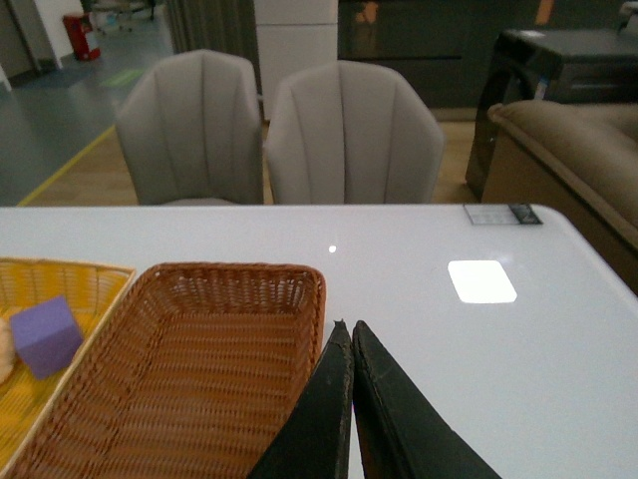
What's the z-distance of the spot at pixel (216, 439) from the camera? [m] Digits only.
0.39
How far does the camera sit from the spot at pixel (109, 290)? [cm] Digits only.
55
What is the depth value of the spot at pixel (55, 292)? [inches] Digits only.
22
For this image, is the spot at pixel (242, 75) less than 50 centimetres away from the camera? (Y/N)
N
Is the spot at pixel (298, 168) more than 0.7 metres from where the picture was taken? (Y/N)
Y
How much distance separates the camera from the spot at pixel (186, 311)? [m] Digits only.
0.54
